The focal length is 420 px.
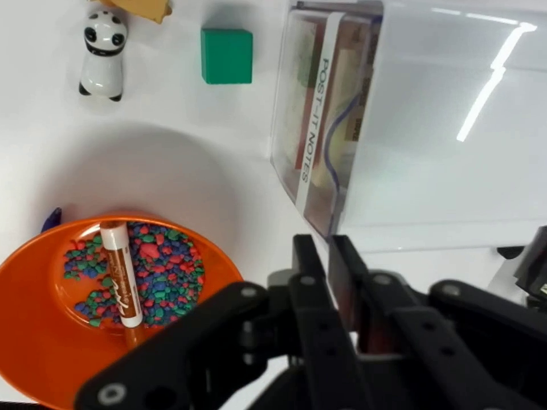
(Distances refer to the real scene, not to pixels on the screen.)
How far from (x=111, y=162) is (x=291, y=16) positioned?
6.33 inches

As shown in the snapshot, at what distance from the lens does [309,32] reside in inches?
8.99

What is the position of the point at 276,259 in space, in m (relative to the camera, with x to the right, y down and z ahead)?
(0.002, 0.050, 0.382)

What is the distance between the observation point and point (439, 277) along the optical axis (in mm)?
446

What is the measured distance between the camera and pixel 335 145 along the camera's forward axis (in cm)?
20.4

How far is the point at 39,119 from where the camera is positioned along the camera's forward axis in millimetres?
274

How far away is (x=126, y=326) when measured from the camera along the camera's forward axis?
34.2cm

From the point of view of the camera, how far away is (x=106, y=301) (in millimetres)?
349

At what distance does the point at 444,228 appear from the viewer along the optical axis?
22.7cm

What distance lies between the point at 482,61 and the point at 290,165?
12.0cm

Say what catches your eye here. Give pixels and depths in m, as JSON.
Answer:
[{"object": "orange bowl", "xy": [23, 319], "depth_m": 0.296}, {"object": "green block", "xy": [227, 57], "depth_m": 0.260}, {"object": "white container", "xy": [468, 131], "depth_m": 0.199}]

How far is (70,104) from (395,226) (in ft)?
0.726

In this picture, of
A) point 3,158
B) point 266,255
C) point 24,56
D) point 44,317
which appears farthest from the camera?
point 266,255

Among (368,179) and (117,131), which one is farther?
(117,131)

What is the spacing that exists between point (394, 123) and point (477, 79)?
0.039 m

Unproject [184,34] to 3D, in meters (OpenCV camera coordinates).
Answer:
(-0.059, -0.112, 0.272)

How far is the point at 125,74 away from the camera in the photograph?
0.902ft

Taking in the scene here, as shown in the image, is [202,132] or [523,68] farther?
[202,132]
